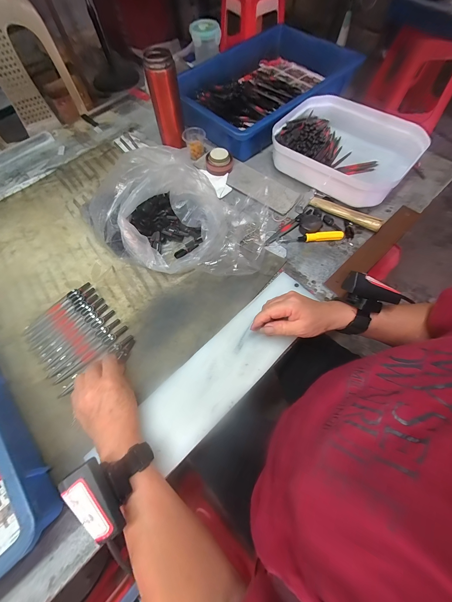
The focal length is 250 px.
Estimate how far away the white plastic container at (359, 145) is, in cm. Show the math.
Edges: (283, 117), (404, 177)
True size across the line of sight ≈ 28.2 cm
Size in the image = √((404 − 283)² + (177 − 117)²) = 135 px
Depth = focal length × true size / size in the image = 250 × 28.2 / 135 = 52.2 cm
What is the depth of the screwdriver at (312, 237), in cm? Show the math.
Edges: (281, 240), (344, 236)
True size across the line of sight ≈ 12.0 cm
Size in the image = √((344 − 281)² + (240 − 236)²) = 63 px
Depth = focal length × true size / size in the image = 250 × 12.0 / 63 = 47.6 cm
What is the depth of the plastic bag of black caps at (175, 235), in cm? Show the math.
Edges: (86, 212), (268, 212)
True size across the line of sight ≈ 32.8 cm
Size in the image = 268 − 86 = 182 px
Depth = focal length × true size / size in the image = 250 × 32.8 / 182 = 45.1 cm
